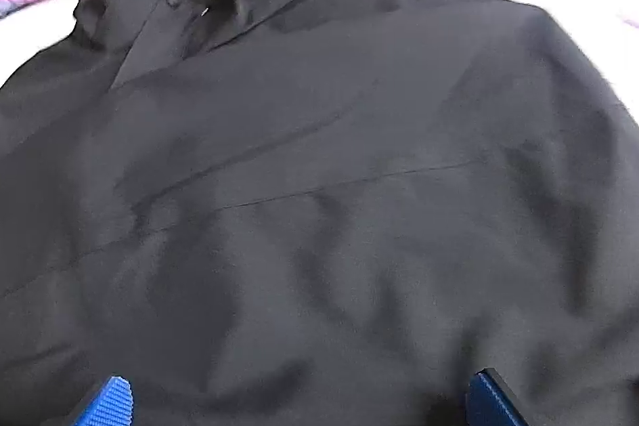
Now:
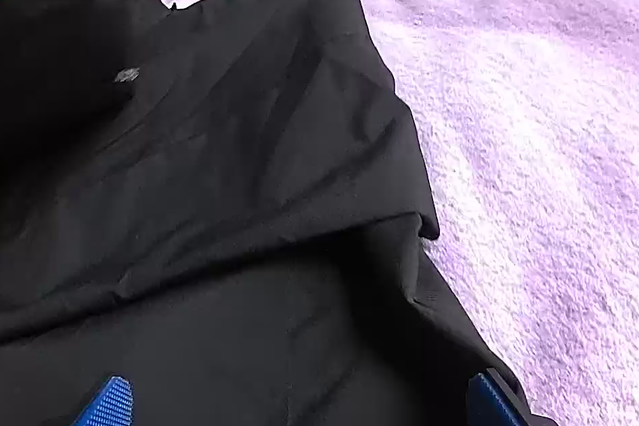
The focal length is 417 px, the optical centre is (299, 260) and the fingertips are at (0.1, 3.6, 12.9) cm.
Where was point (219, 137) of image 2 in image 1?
[489, 181]
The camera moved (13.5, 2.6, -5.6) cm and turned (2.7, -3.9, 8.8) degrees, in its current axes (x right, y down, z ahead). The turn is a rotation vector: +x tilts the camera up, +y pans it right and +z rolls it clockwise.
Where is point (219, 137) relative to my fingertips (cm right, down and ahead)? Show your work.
Match in image 1: (489, 181)
Lens distortion: large, but it mostly cancels out here
Corrected for the turn = (489, 181) rotated by (-2.7, 3.9, -8.8) degrees = (509, 168)
Shift in x = 509 - 219 = 290 px
Pixels from centre = 509 - 299 = 210 px
Depth = (focal length * move right - pixels from centre * move ahead) / shift = (417 * 13.5 - 210 * (-5.6)) / 290 = (5629.5 - (-1176)) / 290 = 6805.5 / 290 = 23.5 cm
Right of the camera ≈ -4.7 cm
Down from the camera ≈ -7.2 cm
Offset = (right, down, depth) - fingertips = (-4.7, -7.2, 23.5) - (0.1, 3.6, 12.9) = (-4.8, -10.8, 10.6) cm
Would closing now pinch that exact spot? no
